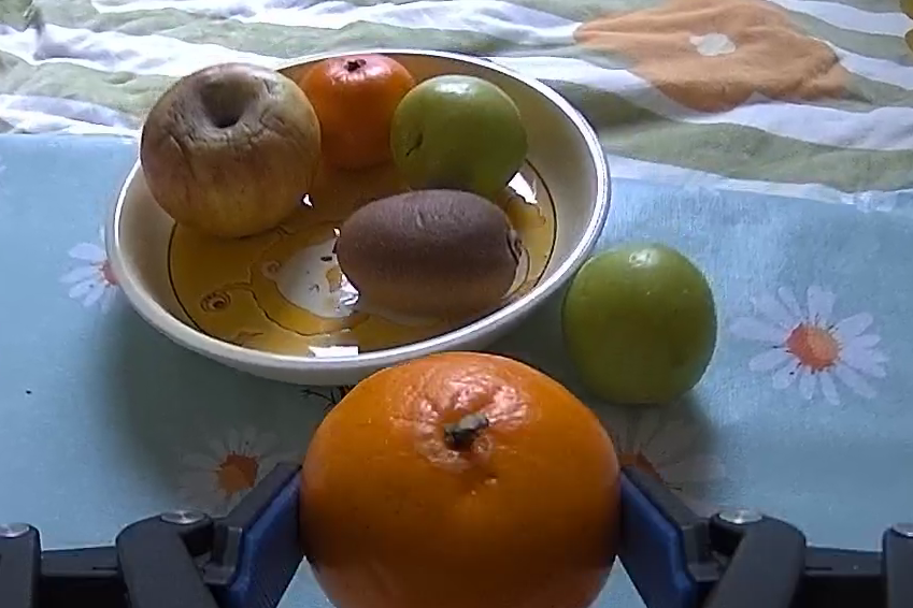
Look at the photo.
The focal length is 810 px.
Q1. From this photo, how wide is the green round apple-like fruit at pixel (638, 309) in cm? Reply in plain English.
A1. 5.0 centimetres or so.

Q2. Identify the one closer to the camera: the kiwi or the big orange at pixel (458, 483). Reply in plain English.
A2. It's the big orange.

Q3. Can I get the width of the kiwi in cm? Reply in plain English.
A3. Close to 4.6 centimetres.

